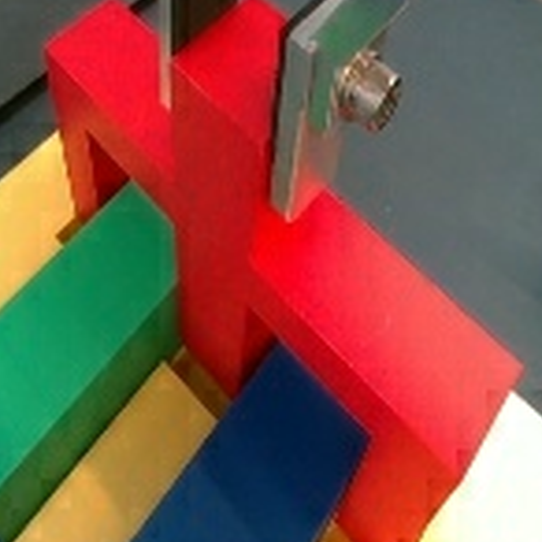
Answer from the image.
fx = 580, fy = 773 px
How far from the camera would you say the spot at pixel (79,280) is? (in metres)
It's about 0.19m away.

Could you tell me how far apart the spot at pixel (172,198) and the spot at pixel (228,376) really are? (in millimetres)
Approximately 58mm.

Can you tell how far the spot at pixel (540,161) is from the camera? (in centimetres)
36cm from the camera.

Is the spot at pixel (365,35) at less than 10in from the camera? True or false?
true

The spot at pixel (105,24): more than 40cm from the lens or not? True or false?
false

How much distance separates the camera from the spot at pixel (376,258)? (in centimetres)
Roughly 16cm from the viewpoint.

